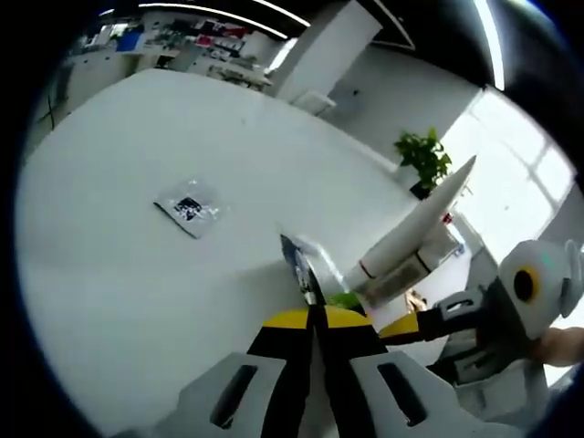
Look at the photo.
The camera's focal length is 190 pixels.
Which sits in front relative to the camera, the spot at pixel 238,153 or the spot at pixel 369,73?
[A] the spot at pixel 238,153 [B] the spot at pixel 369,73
A
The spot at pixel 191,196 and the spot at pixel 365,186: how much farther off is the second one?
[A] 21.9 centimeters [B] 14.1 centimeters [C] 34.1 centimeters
C
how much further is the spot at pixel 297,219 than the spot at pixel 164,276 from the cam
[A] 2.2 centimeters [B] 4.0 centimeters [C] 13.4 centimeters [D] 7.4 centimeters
C
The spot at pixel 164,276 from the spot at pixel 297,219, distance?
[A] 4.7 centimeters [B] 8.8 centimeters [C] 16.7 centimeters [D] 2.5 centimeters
C
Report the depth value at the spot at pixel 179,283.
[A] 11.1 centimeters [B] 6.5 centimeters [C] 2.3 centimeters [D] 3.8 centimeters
A
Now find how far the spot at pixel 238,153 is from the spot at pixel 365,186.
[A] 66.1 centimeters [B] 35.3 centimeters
B
